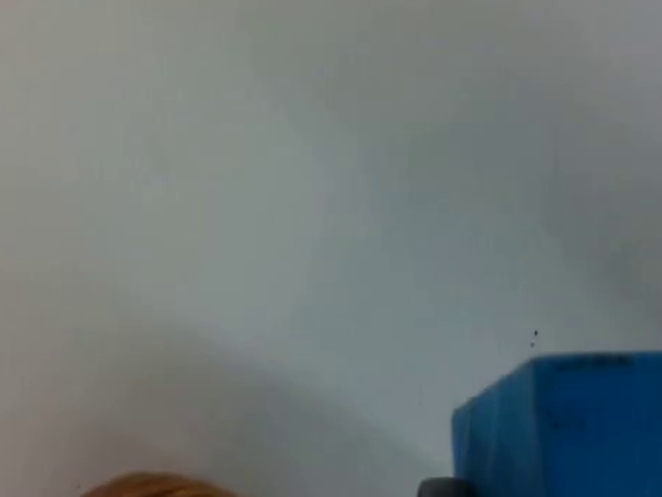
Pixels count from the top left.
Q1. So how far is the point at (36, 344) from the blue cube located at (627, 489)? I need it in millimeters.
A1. 265 millimeters.

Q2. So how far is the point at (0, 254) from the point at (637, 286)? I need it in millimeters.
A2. 234 millimeters.

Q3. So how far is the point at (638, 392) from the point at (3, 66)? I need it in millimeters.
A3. 303 millimeters.

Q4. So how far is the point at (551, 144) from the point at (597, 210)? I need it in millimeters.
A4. 31 millimeters.

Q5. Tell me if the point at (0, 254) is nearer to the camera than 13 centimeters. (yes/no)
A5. No.

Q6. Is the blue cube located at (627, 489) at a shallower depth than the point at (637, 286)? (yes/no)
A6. Yes.

